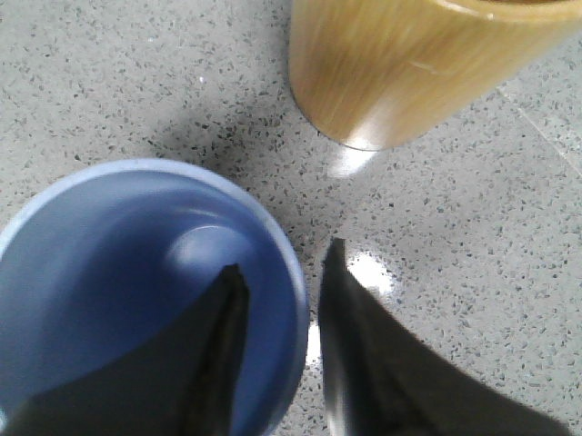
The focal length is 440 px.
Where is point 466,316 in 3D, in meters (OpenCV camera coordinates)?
(0.081, 0.055, 0.208)

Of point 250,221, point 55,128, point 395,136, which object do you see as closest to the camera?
point 250,221

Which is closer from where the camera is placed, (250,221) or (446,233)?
(250,221)

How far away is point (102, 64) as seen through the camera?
0.214 meters

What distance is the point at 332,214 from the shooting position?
0.690 feet

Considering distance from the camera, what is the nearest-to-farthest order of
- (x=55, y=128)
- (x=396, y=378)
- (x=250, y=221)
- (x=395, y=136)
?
(x=396, y=378) → (x=250, y=221) → (x=395, y=136) → (x=55, y=128)

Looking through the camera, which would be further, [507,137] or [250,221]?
[507,137]

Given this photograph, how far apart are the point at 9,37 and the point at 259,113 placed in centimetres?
12.4

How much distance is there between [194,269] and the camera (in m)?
0.194

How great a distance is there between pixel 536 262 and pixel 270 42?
0.536ft

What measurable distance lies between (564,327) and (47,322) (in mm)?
213

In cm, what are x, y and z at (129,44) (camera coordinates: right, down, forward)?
(-7.8, -7.4, 21.5)

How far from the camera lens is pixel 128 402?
0.062m

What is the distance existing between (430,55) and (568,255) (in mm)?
159

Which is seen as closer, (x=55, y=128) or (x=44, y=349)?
(x=44, y=349)

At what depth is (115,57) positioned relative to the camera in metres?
0.214

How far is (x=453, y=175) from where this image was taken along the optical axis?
213 mm

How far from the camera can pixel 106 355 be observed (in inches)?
5.64

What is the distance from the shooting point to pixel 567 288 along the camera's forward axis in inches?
8.28

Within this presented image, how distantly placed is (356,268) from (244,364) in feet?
0.270

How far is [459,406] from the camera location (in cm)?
6.5

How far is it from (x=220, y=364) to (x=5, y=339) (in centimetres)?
6.4

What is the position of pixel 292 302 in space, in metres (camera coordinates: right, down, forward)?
(0.000, 0.026, 0.112)
